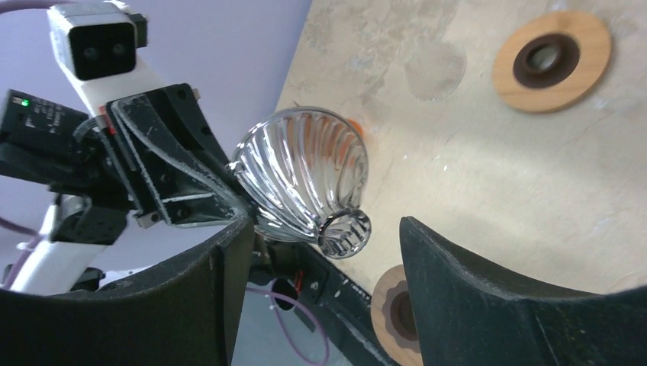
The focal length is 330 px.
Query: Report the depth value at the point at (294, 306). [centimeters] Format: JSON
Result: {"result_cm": 65.2}
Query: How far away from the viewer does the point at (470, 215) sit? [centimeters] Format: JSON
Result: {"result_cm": 43.9}
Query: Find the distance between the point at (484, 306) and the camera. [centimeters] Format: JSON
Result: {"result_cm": 6.9}
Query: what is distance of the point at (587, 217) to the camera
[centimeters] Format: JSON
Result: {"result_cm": 34.9}
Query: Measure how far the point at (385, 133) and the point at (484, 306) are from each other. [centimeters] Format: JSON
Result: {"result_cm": 50.9}
